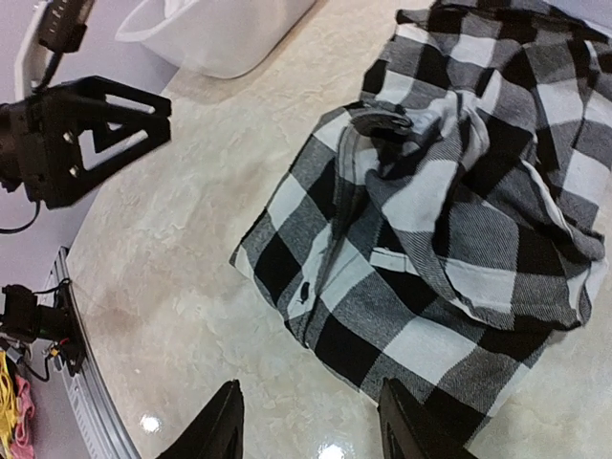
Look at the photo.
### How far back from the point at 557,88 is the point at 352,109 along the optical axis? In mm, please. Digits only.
94

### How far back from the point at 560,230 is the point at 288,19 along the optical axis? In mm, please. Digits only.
251

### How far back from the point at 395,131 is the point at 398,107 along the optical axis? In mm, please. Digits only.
36

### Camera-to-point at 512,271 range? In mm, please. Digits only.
150

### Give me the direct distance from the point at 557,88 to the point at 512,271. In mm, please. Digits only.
174

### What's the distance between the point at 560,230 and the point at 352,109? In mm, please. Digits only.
209

